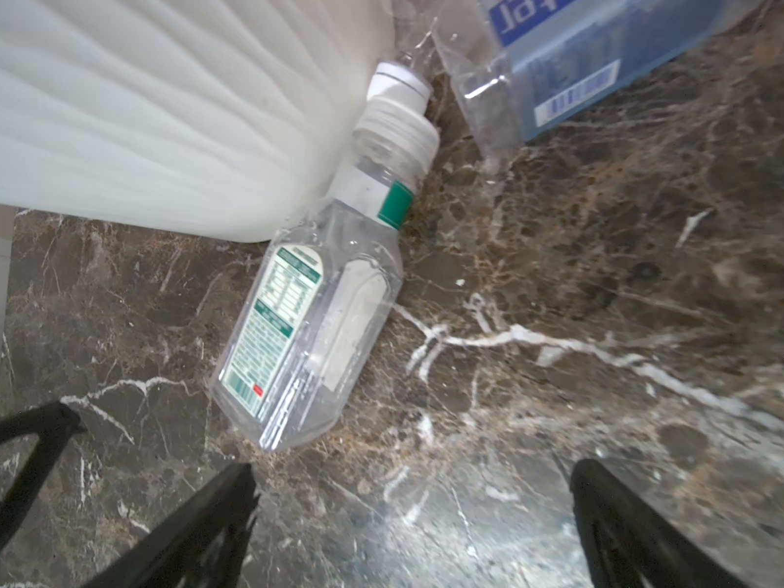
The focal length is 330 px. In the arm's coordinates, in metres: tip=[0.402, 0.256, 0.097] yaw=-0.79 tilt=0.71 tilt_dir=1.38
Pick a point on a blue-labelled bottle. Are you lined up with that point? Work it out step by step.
Blue-labelled bottle: pixel (578, 66)
Spot straight below the gripper: (480, 412)
Offset right in the image ≈ 0.051 m
Offset up in the image ≈ 0.131 m
Image right, in the arm's axes = (cos(yaw), sin(yaw)) = (cos(-0.79), sin(-0.79)) = (0.704, -0.710)
Image up, in the arm's axes = (-sin(yaw), cos(yaw)) = (0.710, 0.704)
Move = offset right · image right + offset up · image up = 0.051 · (0.704, -0.710) + 0.131 · (0.710, 0.704) = (0.129, 0.056) m
Goal = tip + move = (0.402, 0.256) + (0.129, 0.056) = (0.531, 0.312) m
Length of the move = √(0.129² + 0.056²) = 0.141 m
Lined up (within 0.02 m)? 0.141 ≥ 0.02, so no
